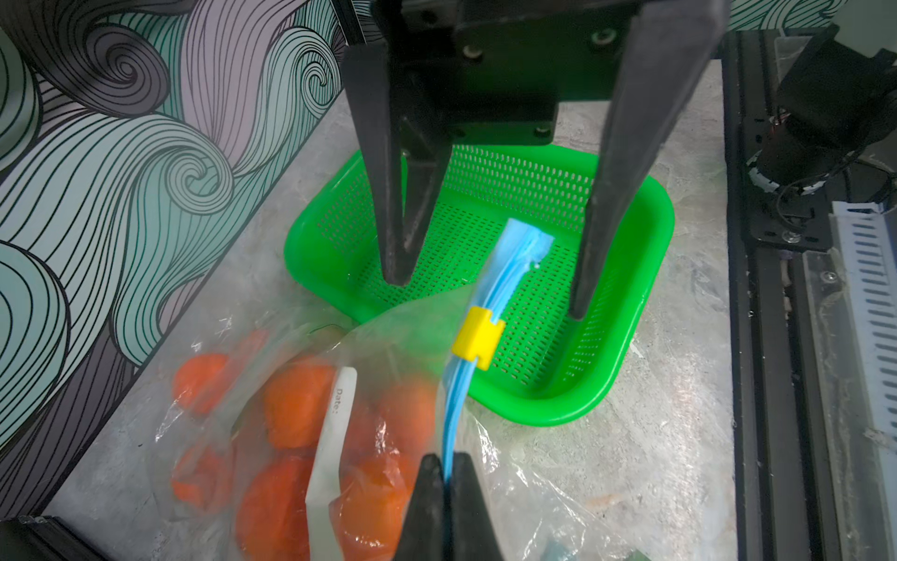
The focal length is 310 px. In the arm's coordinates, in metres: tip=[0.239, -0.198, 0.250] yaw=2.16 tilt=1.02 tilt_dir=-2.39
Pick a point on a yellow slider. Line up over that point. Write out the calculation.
Yellow slider: at (477, 337)
Where the gripper would land: (505, 476)
Offset right in the image ~ 0.016 m, after correcting for the viewing angle (in raw pixels, the point is left of the landing spot)
Offset up in the image ~ 0.026 m
Image right, in the arm's axes = (cos(yaw), sin(yaw)) = (cos(2.16), sin(2.16)) = (-0.556, 0.831)
Image up, in the arm's axes = (-sin(yaw), cos(yaw)) = (-0.831, -0.556)
Move = offset right * image right + offset up * image up = 0.016 * (-0.556, 0.831) + 0.026 * (-0.831, -0.556) = (-0.031, -0.001) m
New position = tip + move = (0.239, -0.198) + (-0.031, -0.001) = (0.208, -0.199) m
Length of the move = sqrt((-0.031)**2 + (-0.001)**2) = 0.031 m
Lined up to begin with (within 0.02 m)? 0.031 >= 0.02, so no
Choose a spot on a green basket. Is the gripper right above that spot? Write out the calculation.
Green basket: at (608, 318)
Where the gripper would land: (505, 476)
Offset right in the image ~ 0.104 m
Offset up in the image ~ 0.109 m
Image right, in the arm's axes = (cos(yaw), sin(yaw)) = (cos(2.16), sin(2.16)) = (-0.556, 0.831)
Image up, in the arm's axes = (-sin(yaw), cos(yaw)) = (-0.831, -0.556)
Move = offset right * image right + offset up * image up = 0.104 * (-0.556, 0.831) + 0.109 * (-0.831, -0.556) = (-0.148, 0.026) m
New position = tip + move = (0.239, -0.198) + (-0.148, 0.026) = (0.091, -0.172) m
Length of the move = sqrt((-0.148)**2 + 0.026**2) = 0.150 m
Lined up (within 0.02 m)? 0.150 >= 0.02, so no
